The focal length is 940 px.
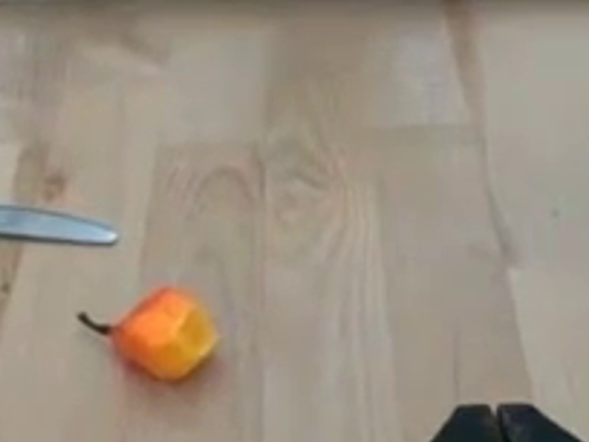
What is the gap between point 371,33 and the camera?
486mm

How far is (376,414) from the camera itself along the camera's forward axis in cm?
31.2

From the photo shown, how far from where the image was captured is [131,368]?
33.2cm

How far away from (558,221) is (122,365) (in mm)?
183

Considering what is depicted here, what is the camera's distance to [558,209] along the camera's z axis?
0.384m

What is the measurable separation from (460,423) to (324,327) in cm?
24.5

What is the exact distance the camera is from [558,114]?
43.2 cm

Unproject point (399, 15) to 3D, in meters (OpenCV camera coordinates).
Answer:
(0.058, -0.108, 0.497)

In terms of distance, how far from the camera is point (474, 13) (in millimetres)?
498

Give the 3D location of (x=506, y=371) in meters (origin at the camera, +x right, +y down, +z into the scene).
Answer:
(0.076, 0.053, 0.323)

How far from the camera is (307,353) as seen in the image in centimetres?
33.3

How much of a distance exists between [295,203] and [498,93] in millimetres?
124

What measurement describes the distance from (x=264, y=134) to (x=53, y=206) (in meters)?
0.096

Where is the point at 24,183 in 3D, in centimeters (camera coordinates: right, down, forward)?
(-11.2, -1.5, 40.9)

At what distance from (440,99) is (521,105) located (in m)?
0.038

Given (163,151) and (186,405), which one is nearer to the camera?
(186,405)

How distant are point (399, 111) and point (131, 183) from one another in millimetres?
127

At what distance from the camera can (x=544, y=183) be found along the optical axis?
1.301ft

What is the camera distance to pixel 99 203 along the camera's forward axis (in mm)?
398

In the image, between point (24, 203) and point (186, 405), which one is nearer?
point (186, 405)
